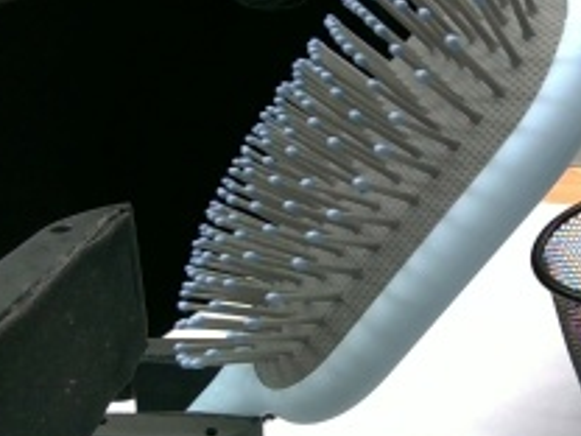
nearer the camera? the surface at (x=219, y=429) or the surface at (x=428, y=395) Answer: The surface at (x=219, y=429)
Does the surface at (x=479, y=219) appear deeper in the image than the surface at (x=12, y=174)? Answer: Nope
Under 0.21 m from the camera, the surface at (x=557, y=110)? Answer: Yep
Please report the distance between the lens and the surface at (x=395, y=322). Answer: About 0.112 m
What's the camera's distance to the surface at (x=442, y=224)? Answer: About 0.106 m
